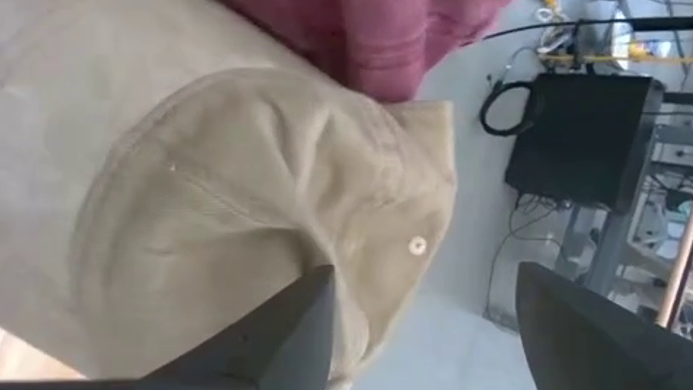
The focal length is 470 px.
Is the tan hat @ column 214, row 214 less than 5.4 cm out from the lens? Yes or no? No
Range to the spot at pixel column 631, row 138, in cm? Close to 195.4 cm.
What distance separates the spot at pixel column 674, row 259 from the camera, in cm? It's 203.0 cm away.
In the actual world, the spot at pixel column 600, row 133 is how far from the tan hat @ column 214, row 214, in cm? Estimated: 226.9 cm.
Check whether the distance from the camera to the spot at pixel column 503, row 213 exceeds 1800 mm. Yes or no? Yes
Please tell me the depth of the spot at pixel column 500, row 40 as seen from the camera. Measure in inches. About 82.9 in from the camera.
